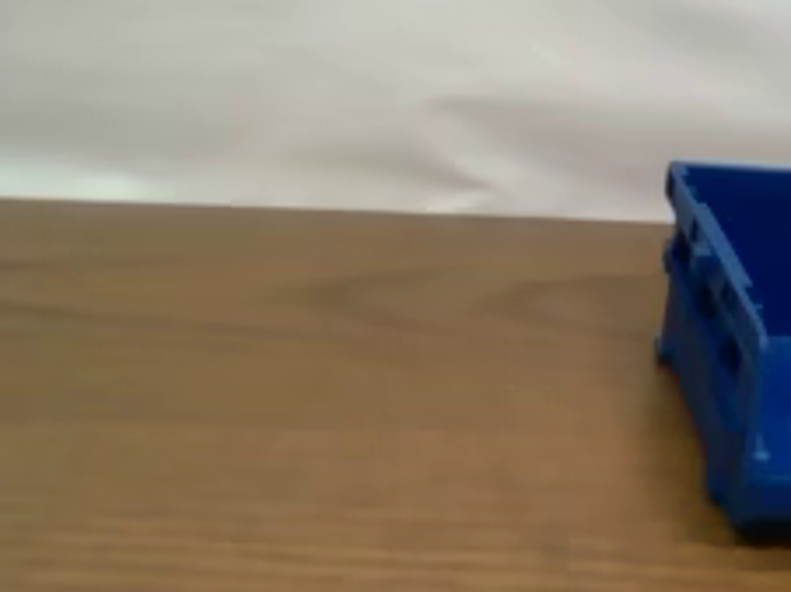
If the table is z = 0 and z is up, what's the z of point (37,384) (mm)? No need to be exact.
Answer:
0mm
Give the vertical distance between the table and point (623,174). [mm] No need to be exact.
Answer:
30mm
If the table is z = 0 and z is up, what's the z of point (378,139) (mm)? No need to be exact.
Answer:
43mm
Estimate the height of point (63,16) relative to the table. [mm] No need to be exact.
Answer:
95mm
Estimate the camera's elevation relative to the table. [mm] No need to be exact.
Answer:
248mm
